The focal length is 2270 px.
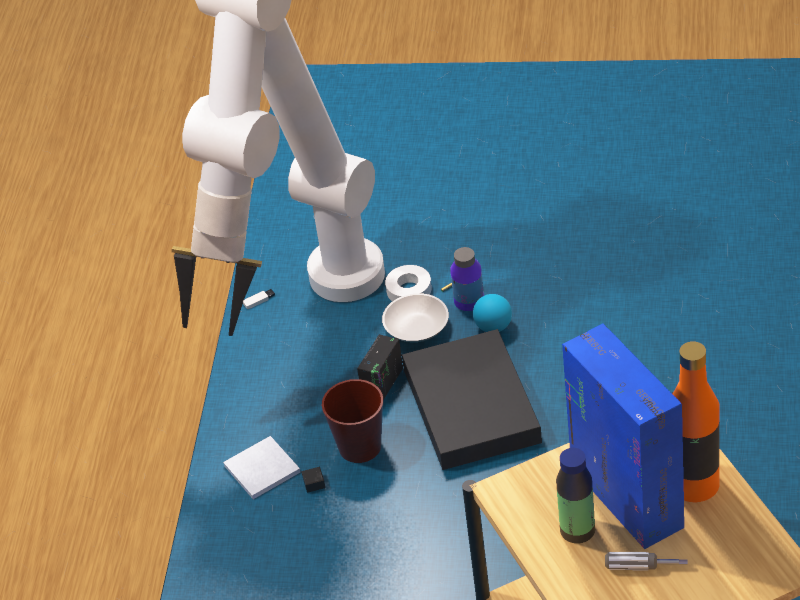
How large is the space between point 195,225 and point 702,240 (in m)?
0.822

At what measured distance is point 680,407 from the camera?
8.364ft

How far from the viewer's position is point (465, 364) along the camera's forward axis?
126.07 inches

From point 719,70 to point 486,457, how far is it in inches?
35.22

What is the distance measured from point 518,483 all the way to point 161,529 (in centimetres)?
127.2

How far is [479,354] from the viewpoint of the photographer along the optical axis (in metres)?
3.213

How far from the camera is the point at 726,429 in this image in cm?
311.2

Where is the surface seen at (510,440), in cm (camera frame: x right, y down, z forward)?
(15.1, 19.3, 310.6)

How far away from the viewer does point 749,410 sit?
123.32 inches

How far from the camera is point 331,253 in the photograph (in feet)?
10.921

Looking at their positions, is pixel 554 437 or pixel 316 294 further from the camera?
pixel 316 294

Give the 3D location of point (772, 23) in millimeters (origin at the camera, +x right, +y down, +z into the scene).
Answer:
(777, -577, 4727)

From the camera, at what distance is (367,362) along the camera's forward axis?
10.459 feet

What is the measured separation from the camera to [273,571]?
3014mm

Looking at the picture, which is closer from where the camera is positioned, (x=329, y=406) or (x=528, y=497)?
(x=528, y=497)

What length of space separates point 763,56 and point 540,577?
222.7 centimetres

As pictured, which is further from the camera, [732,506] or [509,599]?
[509,599]

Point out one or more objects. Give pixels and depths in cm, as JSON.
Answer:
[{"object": "tile", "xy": [261, 467], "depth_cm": 313.7}, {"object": "ball", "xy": [492, 313], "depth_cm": 324.9}]
